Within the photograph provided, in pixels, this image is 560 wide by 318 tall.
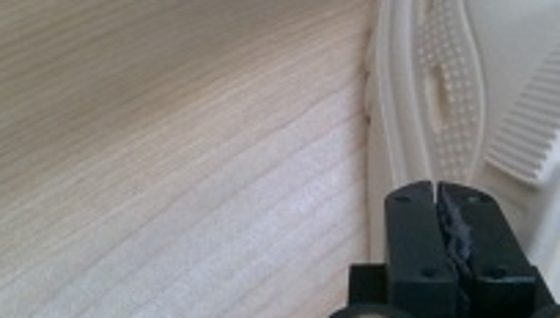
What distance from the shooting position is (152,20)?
189 millimetres

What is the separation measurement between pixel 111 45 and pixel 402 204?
4.50 inches

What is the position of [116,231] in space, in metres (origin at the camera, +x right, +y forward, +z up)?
(-0.040, 0.157, -0.019)

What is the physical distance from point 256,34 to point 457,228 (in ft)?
0.379

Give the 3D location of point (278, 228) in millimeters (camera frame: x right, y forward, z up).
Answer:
(0, 162, -19)

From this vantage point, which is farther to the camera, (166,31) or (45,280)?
(166,31)

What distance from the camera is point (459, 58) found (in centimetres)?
14.0

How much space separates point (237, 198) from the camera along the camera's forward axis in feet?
0.539

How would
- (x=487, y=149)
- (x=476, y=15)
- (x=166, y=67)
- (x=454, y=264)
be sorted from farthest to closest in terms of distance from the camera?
(x=166, y=67) → (x=476, y=15) → (x=487, y=149) → (x=454, y=264)

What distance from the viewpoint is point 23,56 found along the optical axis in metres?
0.178

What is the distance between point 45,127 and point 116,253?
0.132ft

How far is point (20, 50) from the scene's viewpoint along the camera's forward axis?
17.8 cm

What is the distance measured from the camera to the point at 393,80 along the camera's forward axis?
164mm

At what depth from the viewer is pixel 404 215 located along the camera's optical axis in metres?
0.095

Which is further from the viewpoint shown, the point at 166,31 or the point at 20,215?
the point at 166,31

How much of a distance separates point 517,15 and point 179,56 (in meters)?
0.096

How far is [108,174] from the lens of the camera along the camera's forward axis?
6.46 inches

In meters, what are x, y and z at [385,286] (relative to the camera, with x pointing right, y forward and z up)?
(0.016, 0.087, -0.019)

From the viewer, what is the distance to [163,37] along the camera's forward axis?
186 mm

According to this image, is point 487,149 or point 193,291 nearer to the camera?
point 487,149

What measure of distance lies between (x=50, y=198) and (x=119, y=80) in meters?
0.039

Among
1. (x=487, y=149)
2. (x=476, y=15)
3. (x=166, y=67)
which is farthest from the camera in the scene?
(x=166, y=67)
